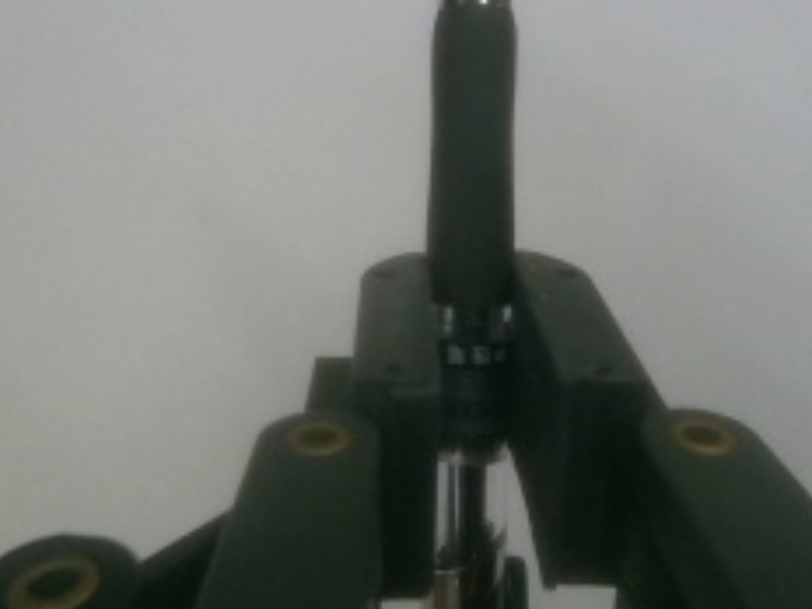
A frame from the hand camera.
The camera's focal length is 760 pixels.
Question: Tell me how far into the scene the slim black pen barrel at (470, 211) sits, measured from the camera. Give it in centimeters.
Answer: about 9.8 cm

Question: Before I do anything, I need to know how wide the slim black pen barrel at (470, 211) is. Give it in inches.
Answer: about 0.4 in

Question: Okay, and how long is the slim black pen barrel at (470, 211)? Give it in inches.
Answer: about 1.5 in

